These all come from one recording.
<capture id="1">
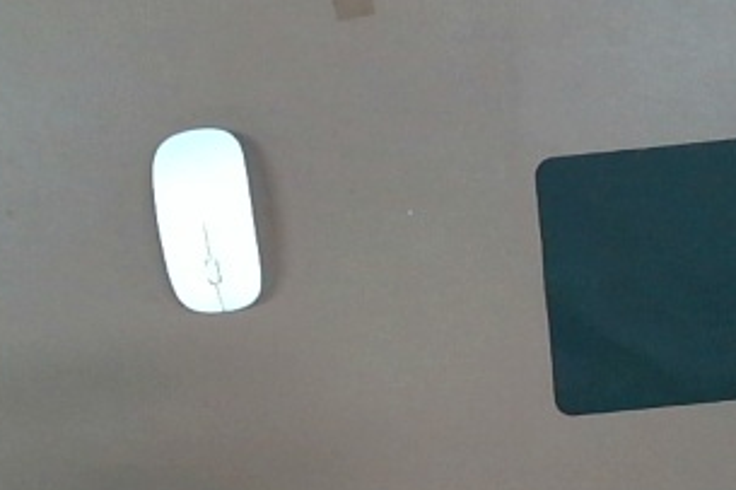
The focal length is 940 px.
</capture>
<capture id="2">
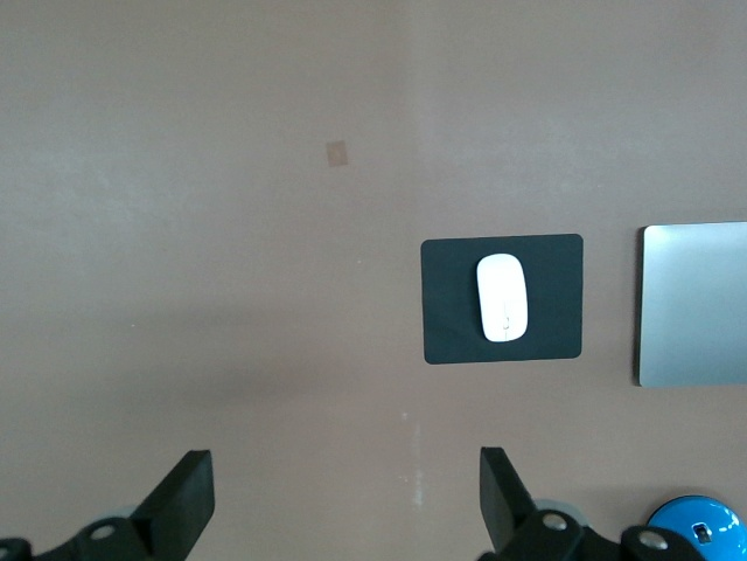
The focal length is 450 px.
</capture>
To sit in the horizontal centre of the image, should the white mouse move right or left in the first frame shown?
right
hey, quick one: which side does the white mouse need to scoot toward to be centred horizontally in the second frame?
left
